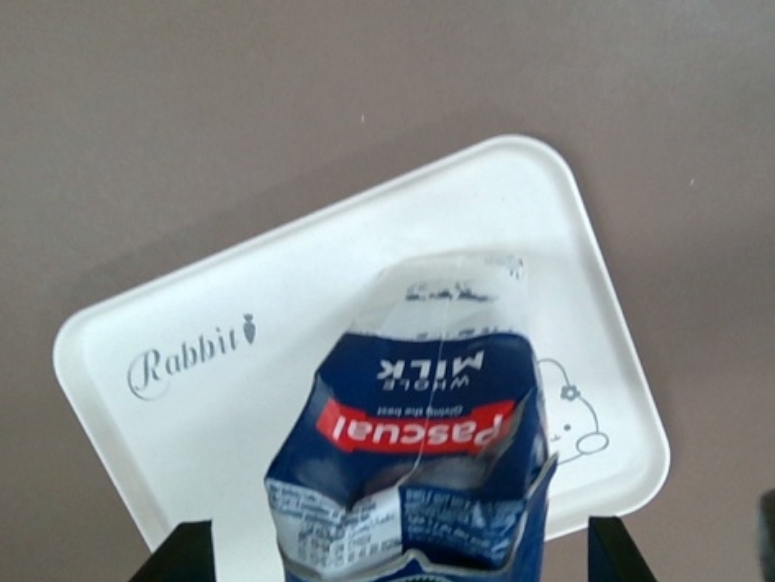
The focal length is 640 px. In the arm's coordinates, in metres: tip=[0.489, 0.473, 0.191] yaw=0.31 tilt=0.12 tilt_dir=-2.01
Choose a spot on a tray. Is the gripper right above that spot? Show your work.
Tray: at (185, 372)
Where the gripper would land: (401, 528)
Gap right in the picture ≈ -0.147 m
Gap up in the picture ≈ -0.019 m, ignoring height (the point only appears above the landing spot because of the viewpoint)
Picture right, in the arm's axes = (cos(yaw), sin(yaw)) = (cos(0.31), sin(0.31)) = (0.952, 0.305)
Picture up, in the arm's axes = (-sin(yaw), cos(yaw)) = (-0.305, 0.952)
Move = gap right × picture right + gap up × picture up = -0.147 × (0.952, 0.305) + (-0.019) × (-0.305, 0.952) = (-0.134, -0.063) m
Goal = tip + move = (0.489, 0.473) + (-0.134, -0.063) = (0.355, 0.410) m
Distance to move = √((-0.134)² + (-0.063)²) = 0.148 m
Lined up (within 0.02 m)? 0.148 ≥ 0.02, so no
